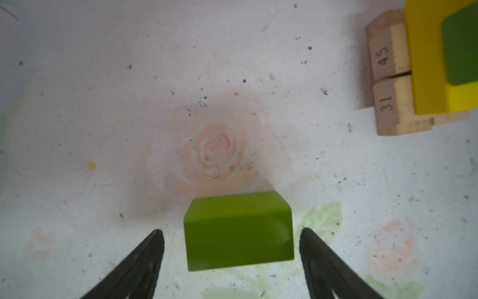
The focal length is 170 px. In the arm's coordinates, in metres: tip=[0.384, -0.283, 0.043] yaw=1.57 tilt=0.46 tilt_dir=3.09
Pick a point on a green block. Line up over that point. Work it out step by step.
Green block: pixel (238, 230)
Where the gripper would land: (231, 241)
Offset right in the image ≈ 0.003 m
Offset up in the image ≈ 0.006 m
Image right, in the arm's axes = (cos(yaw), sin(yaw)) = (cos(1.57), sin(1.57)) = (0.001, 1.000)
Image up, in the arm's axes = (-sin(yaw), cos(yaw)) = (-1.000, 0.001)
Move = offset right × image right + offset up × image up = 0.003 × (0.001, 1.000) + 0.006 × (-1.000, 0.001) = (-0.006, 0.003) m
Goal = tip + move = (0.384, -0.283) + (-0.006, 0.003) = (0.378, -0.280) m
Length of the move = √((-0.006)² + 0.003²) = 0.007 m
Lined up already (within 0.02 m)? 0.007 < 0.02, so yes
